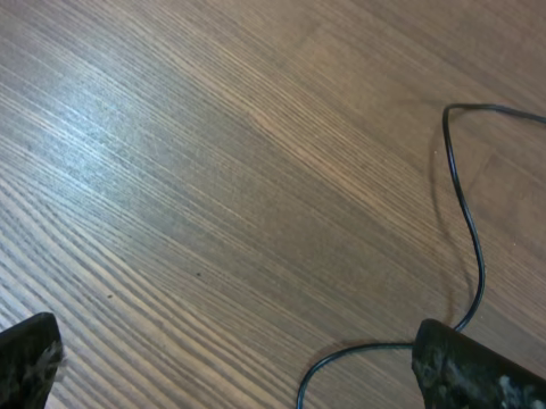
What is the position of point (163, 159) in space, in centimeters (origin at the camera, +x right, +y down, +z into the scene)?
(-7.2, -2.9, 23.6)

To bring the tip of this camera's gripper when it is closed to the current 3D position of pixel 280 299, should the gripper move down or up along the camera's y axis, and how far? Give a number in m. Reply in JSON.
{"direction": "down", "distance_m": 0.027}

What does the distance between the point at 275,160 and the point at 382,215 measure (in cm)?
8.4

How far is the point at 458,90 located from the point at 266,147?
164mm

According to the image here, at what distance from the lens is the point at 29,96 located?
0.733ft

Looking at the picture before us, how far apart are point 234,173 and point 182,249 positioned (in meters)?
0.06

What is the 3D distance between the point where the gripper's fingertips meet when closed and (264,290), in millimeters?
143

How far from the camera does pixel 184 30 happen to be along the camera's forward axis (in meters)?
0.26

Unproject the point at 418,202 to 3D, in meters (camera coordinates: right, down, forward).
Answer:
(0.103, -0.001, 0.273)

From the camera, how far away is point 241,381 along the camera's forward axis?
223 millimetres

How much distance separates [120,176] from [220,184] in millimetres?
64

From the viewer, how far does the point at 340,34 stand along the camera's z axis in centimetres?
28.5

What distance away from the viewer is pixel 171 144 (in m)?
0.24

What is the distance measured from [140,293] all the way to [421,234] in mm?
195

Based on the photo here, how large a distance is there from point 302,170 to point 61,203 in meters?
0.16

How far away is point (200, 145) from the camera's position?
0.24m

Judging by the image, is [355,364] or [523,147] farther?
[523,147]

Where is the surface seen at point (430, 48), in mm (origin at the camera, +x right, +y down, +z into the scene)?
(124, -124, 302)

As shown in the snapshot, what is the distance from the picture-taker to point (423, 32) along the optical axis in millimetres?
304

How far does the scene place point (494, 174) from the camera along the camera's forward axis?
0.962 feet

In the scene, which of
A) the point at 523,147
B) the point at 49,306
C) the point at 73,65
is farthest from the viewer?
the point at 523,147

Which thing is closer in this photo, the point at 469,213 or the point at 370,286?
the point at 370,286

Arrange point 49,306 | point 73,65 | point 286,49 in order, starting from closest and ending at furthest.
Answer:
point 49,306, point 73,65, point 286,49

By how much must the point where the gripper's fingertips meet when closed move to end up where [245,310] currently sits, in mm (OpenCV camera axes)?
(-9, 33, 137)

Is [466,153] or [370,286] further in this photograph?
[466,153]

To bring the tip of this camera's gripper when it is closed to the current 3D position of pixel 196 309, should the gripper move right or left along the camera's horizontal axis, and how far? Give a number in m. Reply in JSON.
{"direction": "left", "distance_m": 0.039}

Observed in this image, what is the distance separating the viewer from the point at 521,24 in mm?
328
